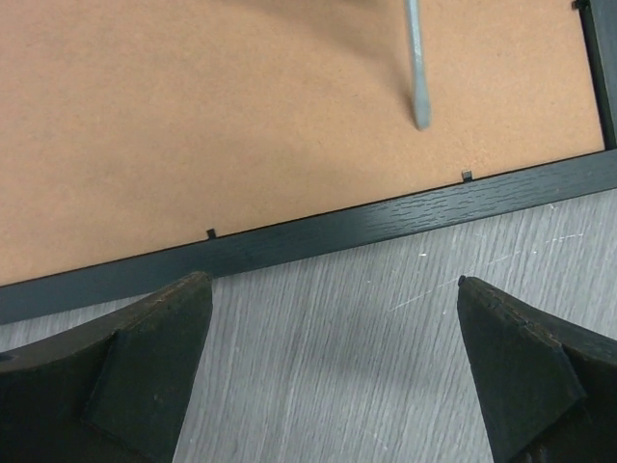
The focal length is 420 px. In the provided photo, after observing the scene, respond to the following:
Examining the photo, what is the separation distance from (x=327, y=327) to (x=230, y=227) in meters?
0.074

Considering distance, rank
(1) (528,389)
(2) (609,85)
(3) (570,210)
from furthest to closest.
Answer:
(3) (570,210), (2) (609,85), (1) (528,389)

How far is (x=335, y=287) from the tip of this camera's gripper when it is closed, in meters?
0.073

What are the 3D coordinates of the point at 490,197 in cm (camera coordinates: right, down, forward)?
(8.4, -1.6, 18.7)

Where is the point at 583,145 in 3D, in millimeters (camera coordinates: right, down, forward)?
(130, -41, 186)

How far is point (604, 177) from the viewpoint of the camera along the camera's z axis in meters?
0.181

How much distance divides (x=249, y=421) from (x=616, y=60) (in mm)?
257

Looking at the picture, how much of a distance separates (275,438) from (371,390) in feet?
0.195

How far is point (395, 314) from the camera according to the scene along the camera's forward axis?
0.218 m

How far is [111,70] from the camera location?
0.676 ft

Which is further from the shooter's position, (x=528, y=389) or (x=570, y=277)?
(x=570, y=277)

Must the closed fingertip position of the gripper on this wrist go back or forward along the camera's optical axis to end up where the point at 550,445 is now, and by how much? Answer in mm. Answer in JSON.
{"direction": "back", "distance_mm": 69}

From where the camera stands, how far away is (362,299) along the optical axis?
21.9 cm

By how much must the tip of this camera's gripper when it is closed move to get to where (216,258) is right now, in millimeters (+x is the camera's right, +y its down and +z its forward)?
(-53, -6, 52)

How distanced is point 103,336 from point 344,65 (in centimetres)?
15.6

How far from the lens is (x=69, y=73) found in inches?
8.19

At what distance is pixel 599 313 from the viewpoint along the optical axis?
20.8cm

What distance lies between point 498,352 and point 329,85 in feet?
0.459

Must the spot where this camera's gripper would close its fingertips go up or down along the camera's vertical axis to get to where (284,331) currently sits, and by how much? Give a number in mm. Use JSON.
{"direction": "down", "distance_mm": 35}

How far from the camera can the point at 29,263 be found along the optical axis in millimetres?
215

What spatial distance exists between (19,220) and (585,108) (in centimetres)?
27.8

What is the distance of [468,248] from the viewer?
0.213 metres

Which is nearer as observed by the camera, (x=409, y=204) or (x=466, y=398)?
(x=409, y=204)

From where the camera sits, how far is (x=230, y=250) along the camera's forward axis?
200mm

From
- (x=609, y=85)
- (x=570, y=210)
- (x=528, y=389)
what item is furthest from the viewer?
(x=570, y=210)

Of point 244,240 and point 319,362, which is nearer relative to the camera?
point 244,240

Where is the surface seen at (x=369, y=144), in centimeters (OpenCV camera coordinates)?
(2.9, -4.1, 19.5)
